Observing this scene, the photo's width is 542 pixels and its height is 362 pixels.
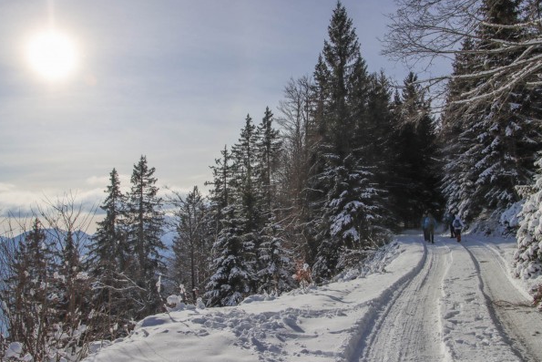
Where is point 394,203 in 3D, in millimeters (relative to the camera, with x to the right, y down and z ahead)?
(10042, 1842, 29626)

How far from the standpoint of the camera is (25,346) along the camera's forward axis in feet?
13.8

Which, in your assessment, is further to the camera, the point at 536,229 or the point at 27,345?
the point at 536,229

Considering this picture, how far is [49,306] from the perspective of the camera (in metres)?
4.63

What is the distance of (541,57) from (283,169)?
24843mm

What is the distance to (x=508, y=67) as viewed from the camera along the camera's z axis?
4.97 m

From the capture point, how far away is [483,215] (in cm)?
2283

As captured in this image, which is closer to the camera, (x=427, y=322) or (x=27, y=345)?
(x=27, y=345)

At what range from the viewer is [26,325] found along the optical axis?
4286mm

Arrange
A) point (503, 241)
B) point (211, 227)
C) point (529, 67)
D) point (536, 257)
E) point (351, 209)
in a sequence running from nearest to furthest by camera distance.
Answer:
point (529, 67) < point (536, 257) < point (503, 241) < point (351, 209) < point (211, 227)

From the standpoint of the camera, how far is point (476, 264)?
11.5 meters

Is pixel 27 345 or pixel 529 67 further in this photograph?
pixel 529 67

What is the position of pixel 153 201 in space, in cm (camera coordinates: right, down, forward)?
(-1100, 187, 3428)

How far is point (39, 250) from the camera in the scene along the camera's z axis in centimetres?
495

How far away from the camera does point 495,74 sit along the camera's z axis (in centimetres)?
526

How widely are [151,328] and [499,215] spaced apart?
2039 cm

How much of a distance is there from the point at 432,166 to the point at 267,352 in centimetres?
3123

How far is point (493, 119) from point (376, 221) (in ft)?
50.9

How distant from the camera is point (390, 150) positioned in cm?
2989

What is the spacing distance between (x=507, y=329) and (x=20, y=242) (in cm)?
714

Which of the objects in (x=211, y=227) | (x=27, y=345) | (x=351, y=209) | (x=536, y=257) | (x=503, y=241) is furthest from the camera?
(x=211, y=227)

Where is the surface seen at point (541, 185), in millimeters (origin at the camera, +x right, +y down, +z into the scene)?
(5597, 94, 7556)

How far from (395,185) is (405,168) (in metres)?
2.50
